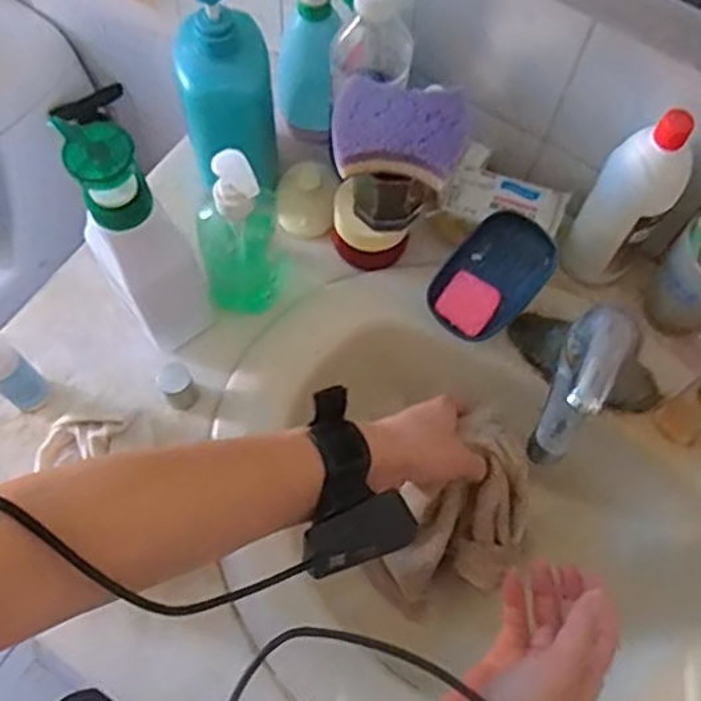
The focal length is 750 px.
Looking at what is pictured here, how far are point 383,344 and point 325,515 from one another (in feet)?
0.816

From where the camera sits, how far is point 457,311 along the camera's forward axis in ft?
2.123

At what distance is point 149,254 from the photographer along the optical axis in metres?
0.558

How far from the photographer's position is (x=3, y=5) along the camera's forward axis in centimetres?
102.6

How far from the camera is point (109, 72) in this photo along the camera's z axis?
1075mm

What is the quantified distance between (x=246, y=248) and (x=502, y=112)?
0.868ft

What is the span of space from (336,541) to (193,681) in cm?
22.1

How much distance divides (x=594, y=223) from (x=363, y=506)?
13.43 inches

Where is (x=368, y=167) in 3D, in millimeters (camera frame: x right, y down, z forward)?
(13, -137, 561)

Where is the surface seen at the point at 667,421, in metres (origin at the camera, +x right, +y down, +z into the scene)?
(0.270, 0.061, 0.637)

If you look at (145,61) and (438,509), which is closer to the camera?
(438,509)

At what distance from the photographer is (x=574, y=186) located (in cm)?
69.3

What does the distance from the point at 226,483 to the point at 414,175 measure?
0.941ft

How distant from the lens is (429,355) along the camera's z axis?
2.172ft

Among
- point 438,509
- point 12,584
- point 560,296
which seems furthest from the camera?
point 560,296

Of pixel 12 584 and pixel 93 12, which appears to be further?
pixel 93 12

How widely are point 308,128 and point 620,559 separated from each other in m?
0.505

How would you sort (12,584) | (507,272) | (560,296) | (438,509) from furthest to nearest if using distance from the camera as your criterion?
(560,296)
(507,272)
(438,509)
(12,584)

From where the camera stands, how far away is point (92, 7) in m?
1.012

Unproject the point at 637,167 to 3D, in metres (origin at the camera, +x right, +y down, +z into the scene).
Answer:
(0.220, -0.140, 0.573)

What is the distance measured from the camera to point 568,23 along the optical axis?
56.3cm

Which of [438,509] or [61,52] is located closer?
[438,509]

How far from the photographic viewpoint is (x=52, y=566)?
1.076 ft
